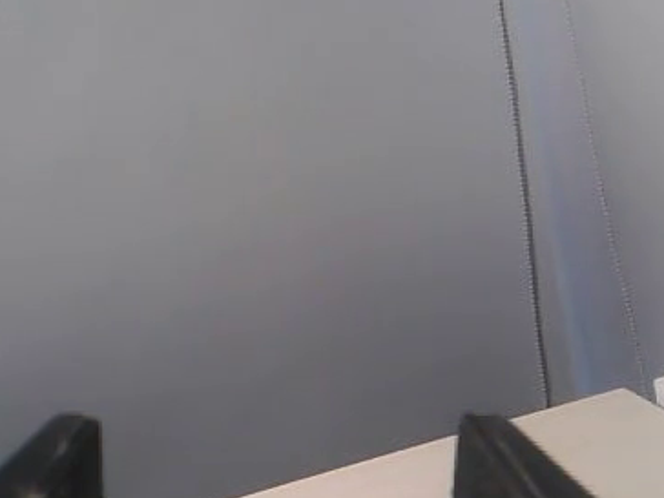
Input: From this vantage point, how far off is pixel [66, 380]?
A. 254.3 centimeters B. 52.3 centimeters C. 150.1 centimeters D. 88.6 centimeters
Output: D
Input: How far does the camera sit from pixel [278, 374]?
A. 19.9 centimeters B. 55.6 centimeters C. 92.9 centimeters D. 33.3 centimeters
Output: C
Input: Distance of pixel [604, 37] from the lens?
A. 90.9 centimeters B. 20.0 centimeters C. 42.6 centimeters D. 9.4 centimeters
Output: A
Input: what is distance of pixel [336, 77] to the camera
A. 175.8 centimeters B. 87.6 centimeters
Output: B
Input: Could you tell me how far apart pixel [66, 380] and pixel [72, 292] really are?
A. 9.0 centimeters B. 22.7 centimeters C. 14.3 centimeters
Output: A
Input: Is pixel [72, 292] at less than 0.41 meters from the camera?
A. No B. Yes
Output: A
